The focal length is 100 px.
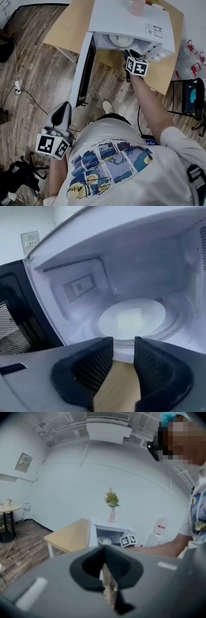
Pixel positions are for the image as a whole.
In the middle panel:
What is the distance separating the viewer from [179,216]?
47 millimetres

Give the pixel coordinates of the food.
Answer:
(130,316)

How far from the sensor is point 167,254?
0.794ft

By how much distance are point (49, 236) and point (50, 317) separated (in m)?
0.162

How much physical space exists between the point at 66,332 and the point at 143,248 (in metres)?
0.327

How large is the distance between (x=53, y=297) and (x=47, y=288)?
23mm

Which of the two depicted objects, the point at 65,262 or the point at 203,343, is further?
the point at 65,262

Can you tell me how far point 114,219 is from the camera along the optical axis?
0.211ft

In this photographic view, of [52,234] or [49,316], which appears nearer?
[52,234]

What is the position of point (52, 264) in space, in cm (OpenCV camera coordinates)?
(-11.2, -8.8, 19.9)

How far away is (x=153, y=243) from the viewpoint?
0.798ft

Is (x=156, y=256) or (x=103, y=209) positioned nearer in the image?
(x=103, y=209)

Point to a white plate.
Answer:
[158, 311]

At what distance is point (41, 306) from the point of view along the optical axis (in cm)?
20.4

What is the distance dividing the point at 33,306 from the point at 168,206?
25.5cm

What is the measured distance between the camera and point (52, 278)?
0.688 ft

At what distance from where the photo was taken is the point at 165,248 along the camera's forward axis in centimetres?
23.3

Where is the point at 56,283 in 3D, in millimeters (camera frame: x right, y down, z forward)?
(-105, -54, 219)

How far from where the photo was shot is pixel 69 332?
0.249 m
